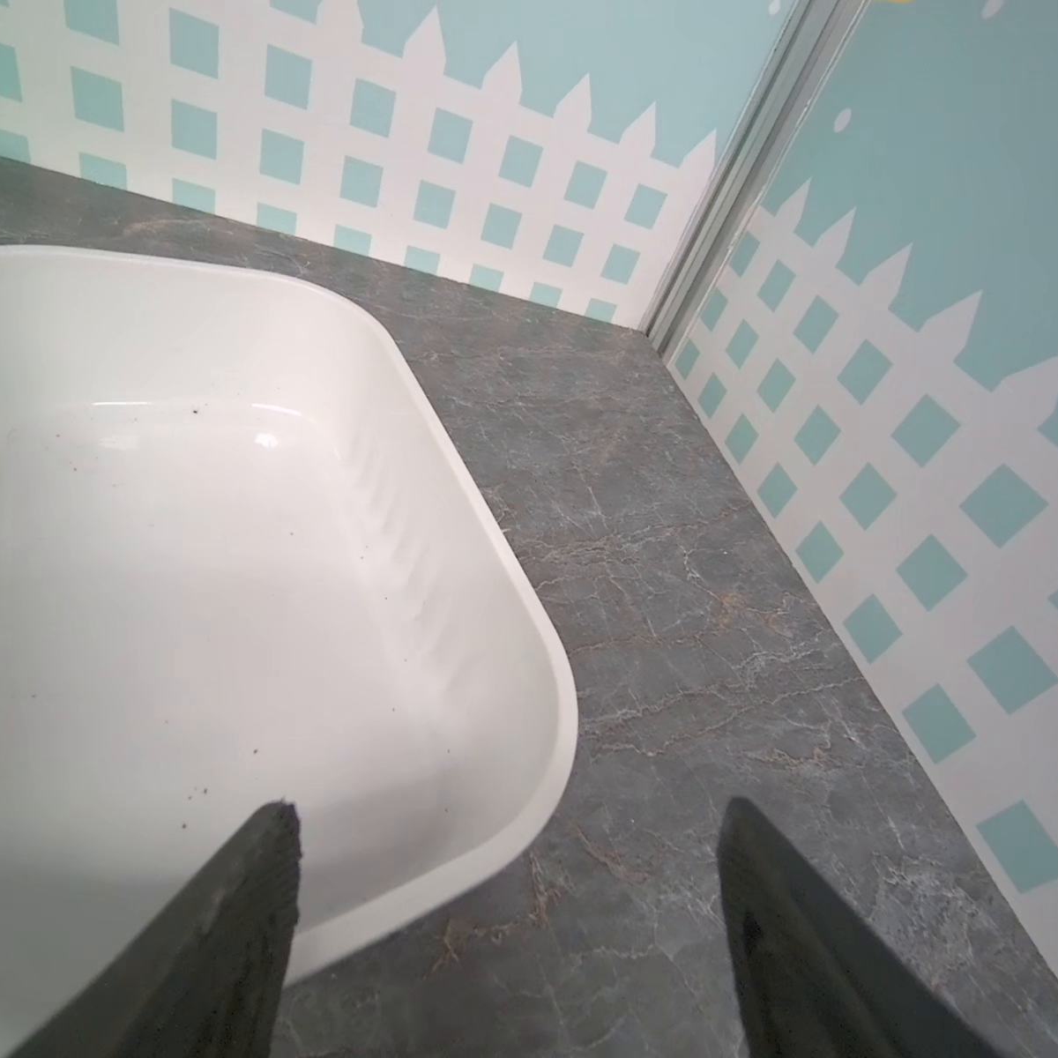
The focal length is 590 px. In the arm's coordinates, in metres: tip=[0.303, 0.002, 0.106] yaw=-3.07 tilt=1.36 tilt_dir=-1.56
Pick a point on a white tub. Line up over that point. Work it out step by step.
White tub: at (147, 589)
Spot straight below the gripper: (384, 1013)
Error right in the image ≈ -0.103 m
Error up in the image ≈ 0.106 m
Image right, in the arm's axes = (cos(yaw), sin(yaw)) = (cos(-3.07), sin(-3.07)) = (-0.997, -0.072)
Image up, in the arm's axes = (-sin(yaw), cos(yaw)) = (0.072, -0.997)
Move = error right · image right + error up · image up = -0.103 · (-0.997, -0.072) + 0.106 · (0.072, -0.997) = (0.110, -0.098) m
New position = tip + move = (0.303, 0.002) + (0.110, -0.098) = (0.413, -0.096) m
Distance to move = √(0.110² + (-0.098)²) = 0.147 m
Lined up before moving (within 0.02 m)? 0.147 ≥ 0.02, so no
